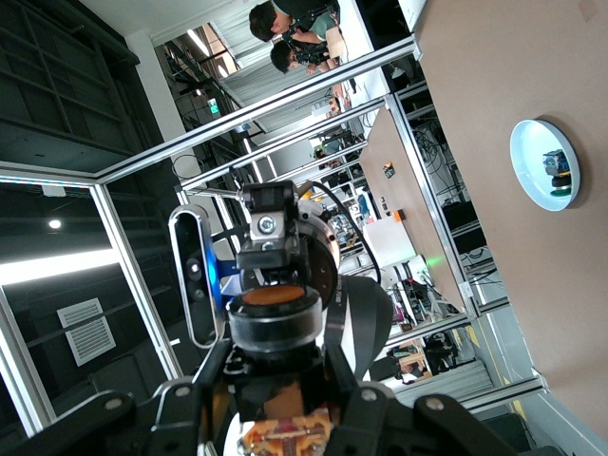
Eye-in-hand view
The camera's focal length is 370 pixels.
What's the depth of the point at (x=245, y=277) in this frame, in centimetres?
It's roughly 20.0 centimetres from the lens.
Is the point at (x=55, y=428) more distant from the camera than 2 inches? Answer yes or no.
yes
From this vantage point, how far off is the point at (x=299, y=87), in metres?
About 1.175 metres from the camera.
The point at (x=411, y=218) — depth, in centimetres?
I'd estimate 237.5 centimetres.
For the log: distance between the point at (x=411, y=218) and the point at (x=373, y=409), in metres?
Around 2.365 metres, point to point.
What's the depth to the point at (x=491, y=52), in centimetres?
I'd estimate 75.1 centimetres.
